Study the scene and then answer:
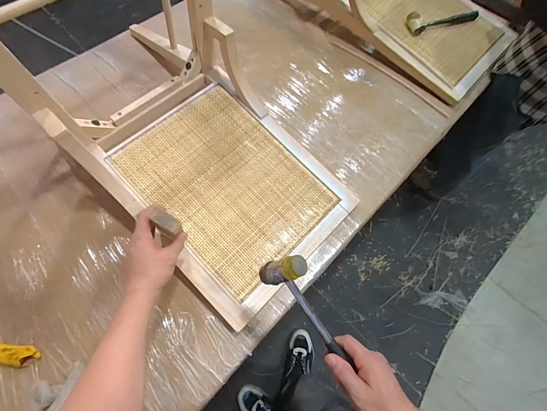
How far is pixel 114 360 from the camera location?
0.36 metres

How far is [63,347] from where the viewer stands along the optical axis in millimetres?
562

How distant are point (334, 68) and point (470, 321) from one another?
4.186ft

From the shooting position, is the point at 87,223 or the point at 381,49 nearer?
the point at 87,223

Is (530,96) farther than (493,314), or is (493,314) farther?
(493,314)

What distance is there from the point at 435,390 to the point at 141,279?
54.27 inches

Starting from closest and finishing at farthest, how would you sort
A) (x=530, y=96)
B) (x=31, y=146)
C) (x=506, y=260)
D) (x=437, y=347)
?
(x=31, y=146)
(x=530, y=96)
(x=437, y=347)
(x=506, y=260)

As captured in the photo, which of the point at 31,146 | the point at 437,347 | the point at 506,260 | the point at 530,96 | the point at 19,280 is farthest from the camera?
the point at 506,260

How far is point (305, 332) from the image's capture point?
4.221ft

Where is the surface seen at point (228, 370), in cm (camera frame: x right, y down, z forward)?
(-9.2, 33.4, 58.2)

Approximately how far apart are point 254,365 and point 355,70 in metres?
1.20

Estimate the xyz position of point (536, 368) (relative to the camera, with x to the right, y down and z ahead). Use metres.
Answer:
(1.140, 0.707, 1.282)

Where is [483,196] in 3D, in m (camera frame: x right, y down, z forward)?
(1.177, -0.054, 1.656)

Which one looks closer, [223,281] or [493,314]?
[223,281]

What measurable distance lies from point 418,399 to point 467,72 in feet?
4.18

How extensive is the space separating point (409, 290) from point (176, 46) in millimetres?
1396

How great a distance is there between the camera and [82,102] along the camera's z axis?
813mm

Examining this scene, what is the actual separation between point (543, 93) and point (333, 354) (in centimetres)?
93.2

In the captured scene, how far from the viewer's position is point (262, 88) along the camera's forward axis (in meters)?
0.89

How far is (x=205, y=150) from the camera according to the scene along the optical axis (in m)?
0.70

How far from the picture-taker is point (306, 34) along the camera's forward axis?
973 millimetres

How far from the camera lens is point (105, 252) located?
2.128ft

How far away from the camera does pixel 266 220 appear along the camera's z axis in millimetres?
675
